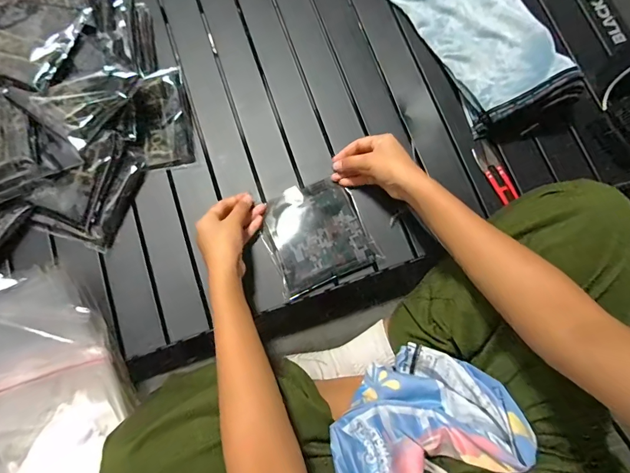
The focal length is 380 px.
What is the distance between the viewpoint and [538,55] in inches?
20.97

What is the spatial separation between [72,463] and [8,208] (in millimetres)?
341

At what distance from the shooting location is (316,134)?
0.562 m

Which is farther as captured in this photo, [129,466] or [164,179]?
[164,179]

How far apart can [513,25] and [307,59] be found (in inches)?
12.17

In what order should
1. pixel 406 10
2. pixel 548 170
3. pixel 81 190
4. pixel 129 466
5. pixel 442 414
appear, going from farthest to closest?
pixel 406 10 → pixel 548 170 → pixel 81 190 → pixel 442 414 → pixel 129 466

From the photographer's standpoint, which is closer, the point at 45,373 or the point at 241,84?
the point at 45,373

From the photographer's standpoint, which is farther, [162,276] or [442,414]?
[162,276]

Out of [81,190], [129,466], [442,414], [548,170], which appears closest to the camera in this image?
[129,466]

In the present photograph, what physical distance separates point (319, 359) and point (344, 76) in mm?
427

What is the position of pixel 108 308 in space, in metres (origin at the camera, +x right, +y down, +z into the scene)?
(-0.274, 0.096, 0.501)

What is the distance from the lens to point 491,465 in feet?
1.307

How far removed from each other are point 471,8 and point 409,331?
48.9 cm

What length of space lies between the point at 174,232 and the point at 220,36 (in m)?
0.323

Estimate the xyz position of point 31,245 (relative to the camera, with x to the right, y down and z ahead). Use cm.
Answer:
(-39.2, 1.2, 52.1)

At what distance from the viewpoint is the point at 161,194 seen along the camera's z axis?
1.755 ft

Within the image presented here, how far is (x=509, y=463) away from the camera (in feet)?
1.256

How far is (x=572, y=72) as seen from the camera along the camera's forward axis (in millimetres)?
502

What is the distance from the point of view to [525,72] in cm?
52.7

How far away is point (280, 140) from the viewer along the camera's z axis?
554mm

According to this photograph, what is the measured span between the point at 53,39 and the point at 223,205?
299mm

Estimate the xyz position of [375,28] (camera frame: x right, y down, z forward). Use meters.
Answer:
(0.096, -0.332, 0.603)

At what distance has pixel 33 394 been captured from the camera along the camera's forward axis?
0.458 m
